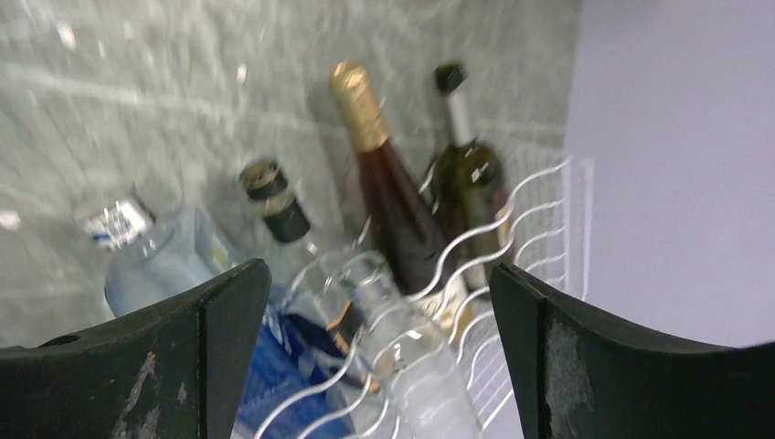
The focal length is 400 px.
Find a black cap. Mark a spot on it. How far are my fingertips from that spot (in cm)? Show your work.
Where the fingertips would meet: pixel (379, 267), depth ≈ 14.9 cm
Black cap: pixel (451, 73), depth ≈ 33.6 cm
Ahead = object depth - fingertip depth = 33.6 - 14.9 = 18.7 cm
Right of the fingertips ≈ 5.3 cm
Down from the fingertips ≈ -14.1 cm
Distance = √(ahead² + right² + down²) = √(18.7² + 5.3² + (-14.1)²) = 24.0 cm
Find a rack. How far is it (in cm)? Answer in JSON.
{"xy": [550, 176], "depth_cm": 63.1}
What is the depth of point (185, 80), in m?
0.25
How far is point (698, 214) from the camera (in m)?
0.53
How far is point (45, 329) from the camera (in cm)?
24.9
